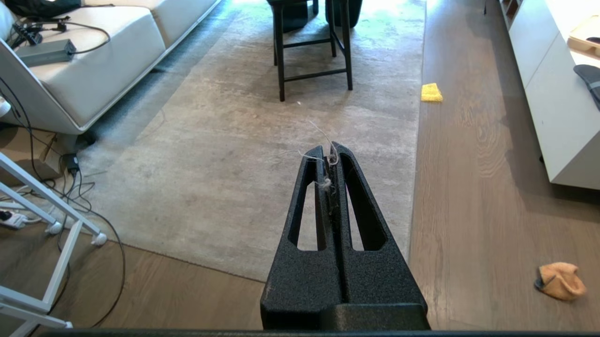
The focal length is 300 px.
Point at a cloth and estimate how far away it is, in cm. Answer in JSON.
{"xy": [560, 280], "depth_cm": 97.6}
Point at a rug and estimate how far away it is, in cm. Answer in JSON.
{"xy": [243, 154], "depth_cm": 149.4}
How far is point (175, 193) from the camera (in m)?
1.38
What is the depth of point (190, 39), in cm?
224.7
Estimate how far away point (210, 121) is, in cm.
166.1
